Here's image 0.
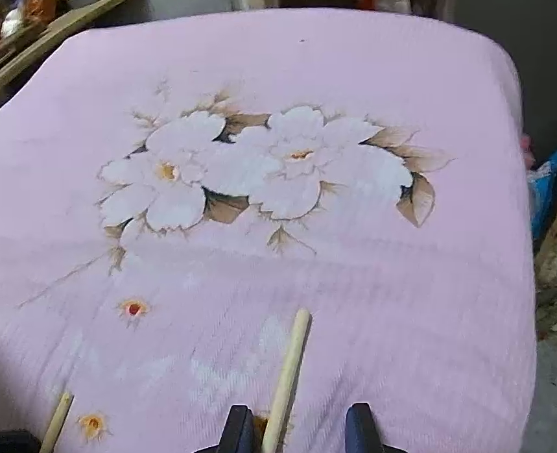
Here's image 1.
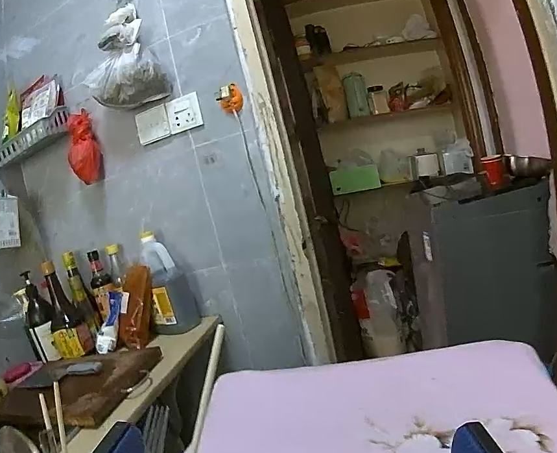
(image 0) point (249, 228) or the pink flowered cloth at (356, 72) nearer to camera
Point (249, 228)

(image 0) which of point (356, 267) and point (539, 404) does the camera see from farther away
Point (539, 404)

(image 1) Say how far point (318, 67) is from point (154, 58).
137.7 cm

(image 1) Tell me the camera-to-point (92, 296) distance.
99.6 cm

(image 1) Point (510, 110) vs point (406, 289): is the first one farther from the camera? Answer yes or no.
No

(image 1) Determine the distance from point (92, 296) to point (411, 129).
181.8 cm

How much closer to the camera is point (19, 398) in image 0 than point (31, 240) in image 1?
88.5 cm

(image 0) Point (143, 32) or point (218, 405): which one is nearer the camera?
Point (218, 405)

